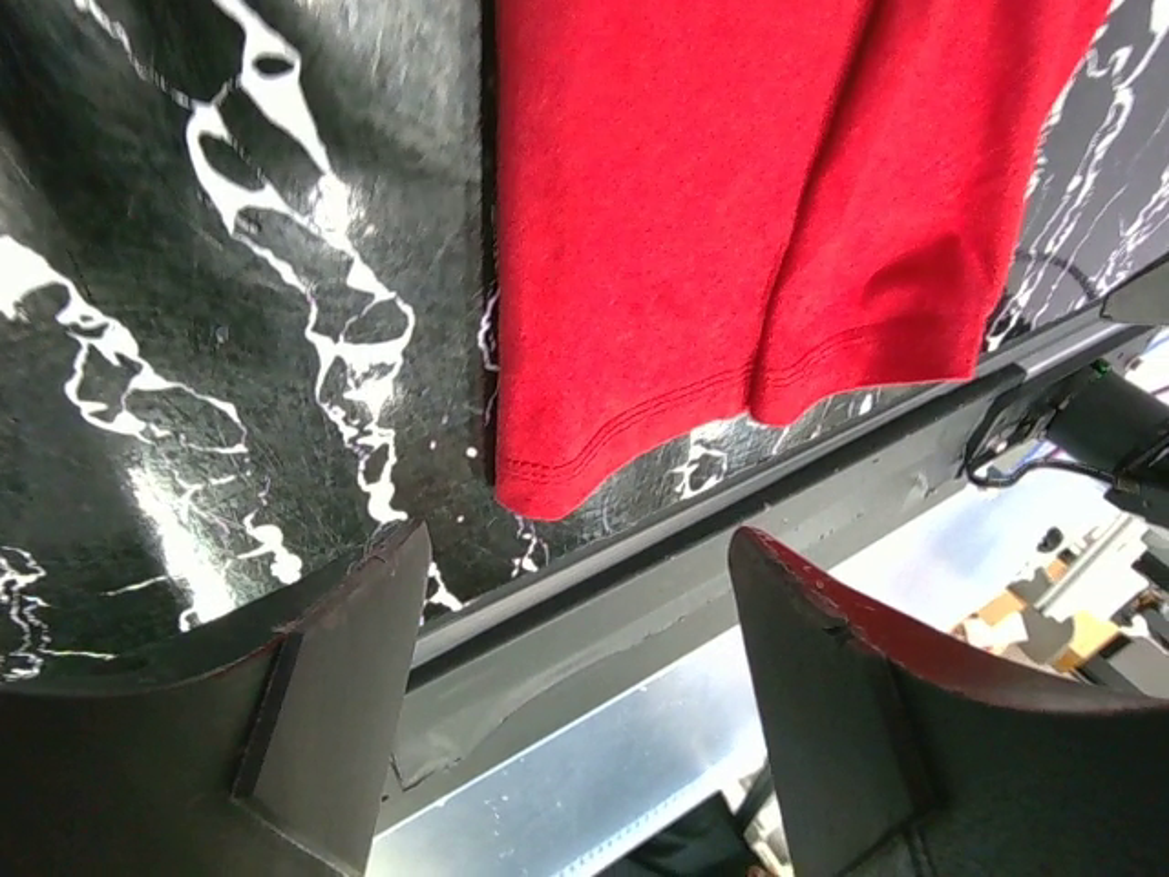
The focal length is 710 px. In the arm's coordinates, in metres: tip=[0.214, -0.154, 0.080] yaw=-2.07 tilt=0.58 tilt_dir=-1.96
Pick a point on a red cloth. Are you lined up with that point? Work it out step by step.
Red cloth: at (760, 196)
Spot straight below the gripper: (433, 353)
Offset right in the picture ≈ 0.104 m
Offset up in the picture ≈ 0.020 m
Picture right, in the arm's axes = (cos(yaw), sin(yaw)) = (cos(-2.07), sin(-2.07)) = (-0.479, -0.878)
Picture up, in the arm's axes = (-sin(yaw), cos(yaw)) = (0.878, -0.479)
Move = offset right × picture right + offset up × picture up = 0.104 × (-0.479, -0.878) + 0.020 × (0.878, -0.479) = (-0.032, -0.101) m
Goal = tip + move = (0.214, -0.154) + (-0.032, -0.101) = (0.182, -0.255) m
Distance to move = √((-0.032)² + (-0.101)²) = 0.106 m
Lined up (within 0.02 m)? 0.106 ≥ 0.02, so no
